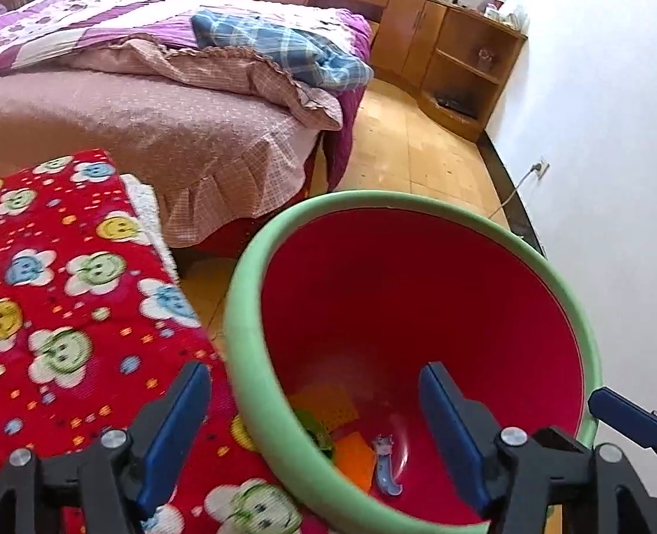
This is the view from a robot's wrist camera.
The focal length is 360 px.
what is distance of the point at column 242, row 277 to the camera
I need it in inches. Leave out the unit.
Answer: 6.7
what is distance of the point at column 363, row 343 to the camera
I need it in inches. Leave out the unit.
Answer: 14.3
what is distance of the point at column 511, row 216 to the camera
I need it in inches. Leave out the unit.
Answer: 57.8
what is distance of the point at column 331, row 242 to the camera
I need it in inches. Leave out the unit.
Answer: 10.5
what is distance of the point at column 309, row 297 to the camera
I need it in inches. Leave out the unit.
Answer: 11.5
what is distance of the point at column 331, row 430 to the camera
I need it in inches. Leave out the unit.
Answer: 14.2
